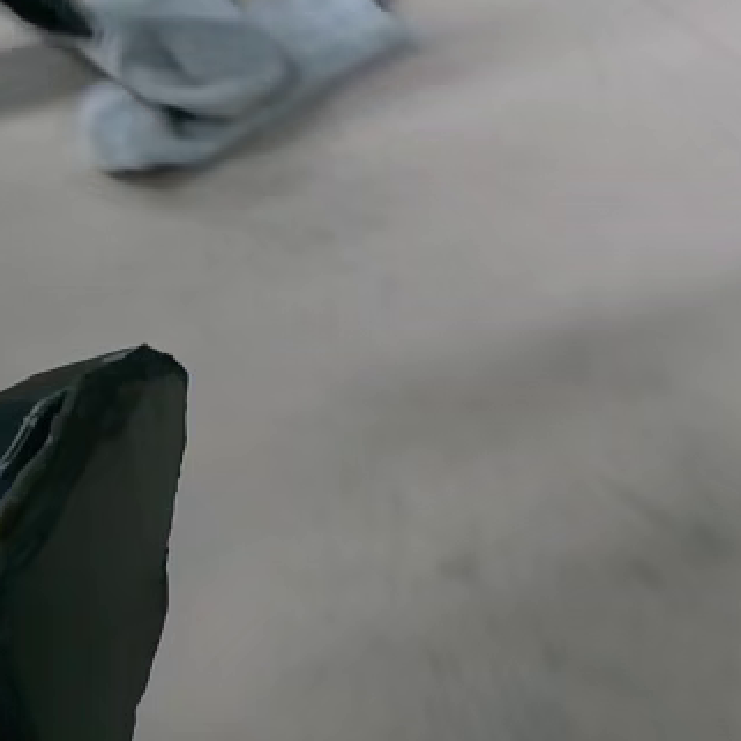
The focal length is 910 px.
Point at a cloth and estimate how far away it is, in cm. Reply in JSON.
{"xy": [211, 56], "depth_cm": 35.9}
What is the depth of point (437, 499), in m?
0.214
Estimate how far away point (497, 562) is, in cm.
19.9
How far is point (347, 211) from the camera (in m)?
0.306
